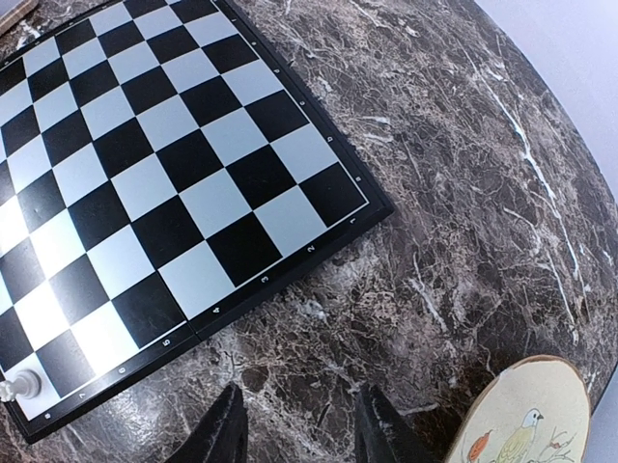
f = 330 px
(1) I need to center on the bird drawing at [516, 448]. Shift left or right?
(A) left
(B) right
Solution: B
(2) The board at [179, 178]: lateral and vertical shift needed to align the TCP?
(A) right by 7.1 centimeters / up by 3.6 centimeters
(B) right by 7.1 centimeters / down by 3.6 centimeters
(C) left by 7.1 centimeters / down by 3.6 centimeters
(D) left by 7.1 centimeters / up by 3.6 centimeters
Solution: D
(3) Which vertical way does the arm shift, in its camera's picture, to aim straight at the bird drawing at [516, 448]?
(A) down
(B) up
Solution: A
(4) What's the along-axis gap between the gripper tips and the board at [179, 178]?
(A) 21.3 centimeters
(B) 6.3 centimeters
(C) 39.4 centimeters
(D) 11.6 centimeters
Solution: D
(5) Along the approach vector, what's the offset from the TCP to the bird drawing at [516, 448]?
(A) 3.5 centimeters
(B) 2.1 centimeters
Solution: A
